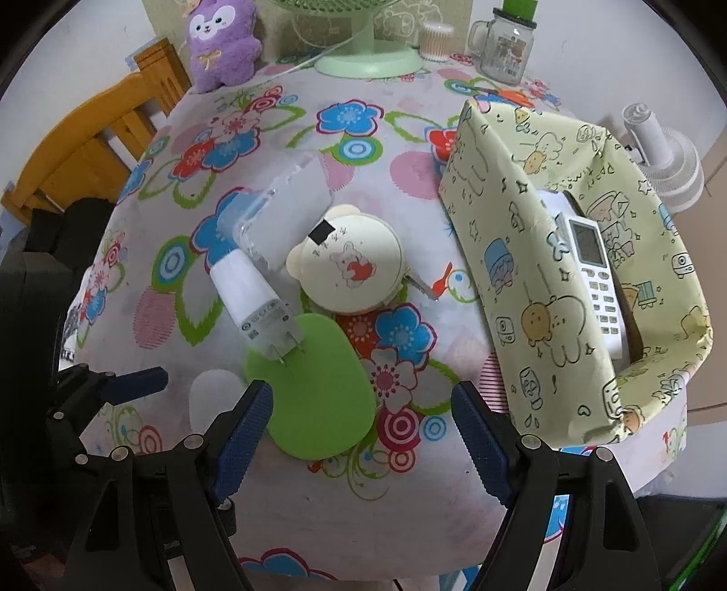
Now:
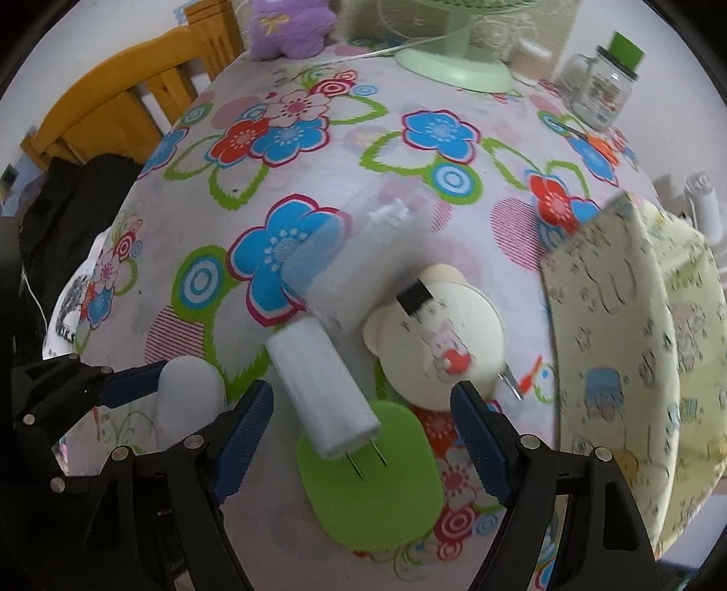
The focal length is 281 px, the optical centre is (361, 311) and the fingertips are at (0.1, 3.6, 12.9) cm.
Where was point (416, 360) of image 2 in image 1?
[328, 276]
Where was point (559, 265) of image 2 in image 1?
[446, 184]
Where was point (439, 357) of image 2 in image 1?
[345, 270]
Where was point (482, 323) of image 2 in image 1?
[377, 238]
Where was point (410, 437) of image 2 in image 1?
[334, 342]
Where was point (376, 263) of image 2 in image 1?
[284, 211]
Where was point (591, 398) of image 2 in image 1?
[494, 275]
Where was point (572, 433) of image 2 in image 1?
[494, 319]
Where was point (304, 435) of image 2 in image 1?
[249, 352]
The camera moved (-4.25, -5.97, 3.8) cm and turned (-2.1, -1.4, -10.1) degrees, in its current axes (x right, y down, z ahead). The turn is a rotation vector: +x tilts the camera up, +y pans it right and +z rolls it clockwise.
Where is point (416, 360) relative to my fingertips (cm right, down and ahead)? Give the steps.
Same point in image 1: (328, 276)
Lens distortion: small
With the camera's turn undone = (328, 276) rotated by (2.1, 1.4, 10.1) degrees = (342, 261)
Shift in y = 261 - 360 = -99 px
Pixels from centre = 261 - 311 = -50 px
Depth = (focal length * move down - pixels from centre * move ahead) / shift = (281 * (-5.97) - (-50) * 3.8) / (-99) = (-1677.57 - (-190)) / (-99) = -1487.57 / (-99) = 15.0 cm
Right of the camera = (x - centre x) * depth / focal length = (416 - 361) * 15.0 / 281 = 2.9 cm
Down from the camera = (y - centre y) * depth / focal length = (360 - 311) * 15.0 / 281 = 2.6 cm
From the fingertips = (right, down, depth) - fingertips = (2.9, 2.6, 15.0) - (0.1, 3.6, 12.9) = (2.8, -1.0, 2.1) cm
Would closing now pinch that exact spot? no
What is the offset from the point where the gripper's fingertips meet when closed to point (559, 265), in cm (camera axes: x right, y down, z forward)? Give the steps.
Same point in image 1: (446, 184)
Lens distortion: too large to triangulate
Depth ≈ 14.7 cm
Right of the camera ≈ 12.8 cm
Down from the camera ≈ -3.0 cm
From the fingertips = (right, down, depth) - fingertips = (12.8, -3.0, 14.7) - (0.1, 3.6, 12.9) = (12.7, -6.6, 1.8) cm
Would closing now pinch that exact spot? no
